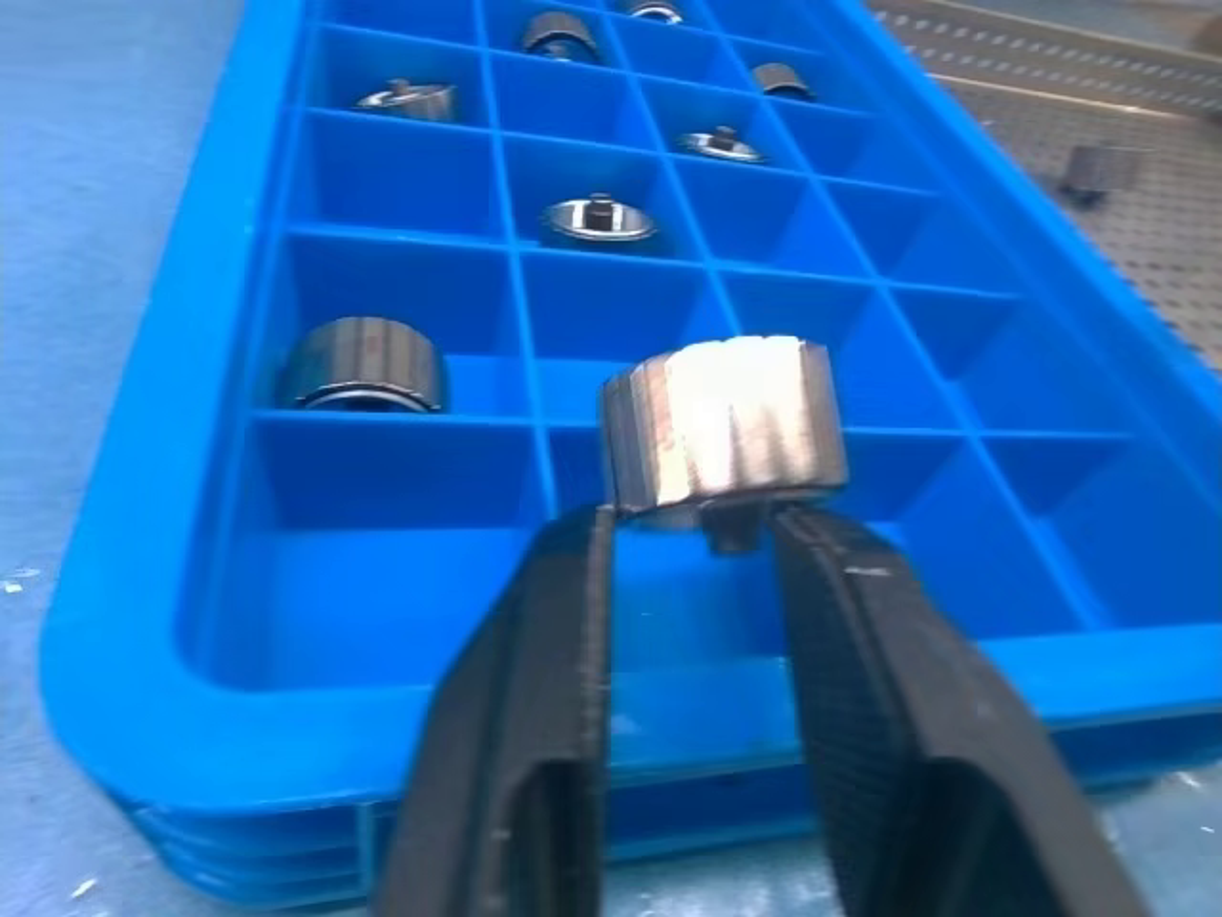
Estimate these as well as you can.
Question: Could you tell me whether the metal roller at column 726, row 425 would fit into a gap 2 cm wide? Yes or no?
Answer: No

